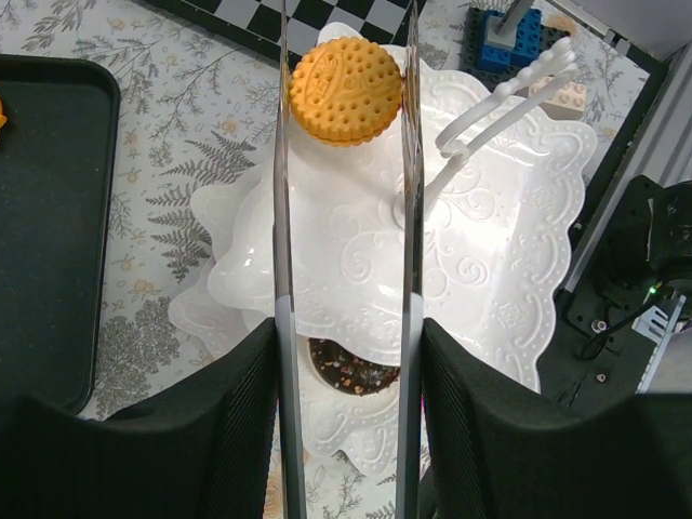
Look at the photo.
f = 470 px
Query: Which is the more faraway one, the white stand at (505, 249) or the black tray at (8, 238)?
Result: The black tray is further away.
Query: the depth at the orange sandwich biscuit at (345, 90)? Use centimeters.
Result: Approximately 18.0 cm.
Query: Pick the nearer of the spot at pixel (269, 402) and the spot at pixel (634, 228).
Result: The spot at pixel (269, 402).
